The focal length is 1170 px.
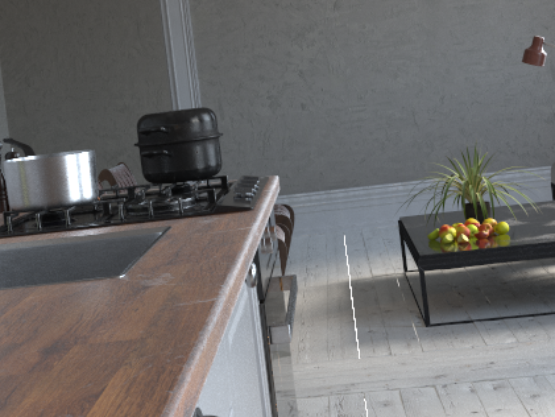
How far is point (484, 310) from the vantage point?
5053 mm

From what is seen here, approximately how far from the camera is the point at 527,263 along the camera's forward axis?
6.05 meters

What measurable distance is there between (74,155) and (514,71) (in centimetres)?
609

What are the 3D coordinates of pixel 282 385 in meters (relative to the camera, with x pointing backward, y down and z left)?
(-2.26, 0.33, -0.01)

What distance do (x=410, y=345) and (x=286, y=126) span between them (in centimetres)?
354

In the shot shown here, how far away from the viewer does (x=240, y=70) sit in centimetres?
792

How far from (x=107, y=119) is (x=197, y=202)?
823cm

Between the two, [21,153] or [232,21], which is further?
[21,153]

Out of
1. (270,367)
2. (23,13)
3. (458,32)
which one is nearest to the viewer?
(270,367)

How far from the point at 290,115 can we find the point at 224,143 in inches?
19.3

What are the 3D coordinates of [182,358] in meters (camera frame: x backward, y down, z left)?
(-0.97, 0.12, 0.08)

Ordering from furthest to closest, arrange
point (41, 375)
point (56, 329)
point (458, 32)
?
point (458, 32) → point (56, 329) → point (41, 375)

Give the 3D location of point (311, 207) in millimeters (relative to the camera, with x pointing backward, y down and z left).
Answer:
(-7981, -9, -230)

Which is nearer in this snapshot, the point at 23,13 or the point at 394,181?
the point at 394,181

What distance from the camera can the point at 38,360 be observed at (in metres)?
1.02

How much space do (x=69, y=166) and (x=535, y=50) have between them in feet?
10.8

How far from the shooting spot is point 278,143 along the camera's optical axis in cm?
796

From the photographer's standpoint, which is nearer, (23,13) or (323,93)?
(323,93)

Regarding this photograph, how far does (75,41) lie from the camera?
1028cm

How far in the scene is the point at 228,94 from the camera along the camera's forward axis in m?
7.94

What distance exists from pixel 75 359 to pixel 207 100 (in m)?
7.00

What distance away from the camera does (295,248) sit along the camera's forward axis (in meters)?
7.46

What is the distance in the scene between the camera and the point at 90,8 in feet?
33.6
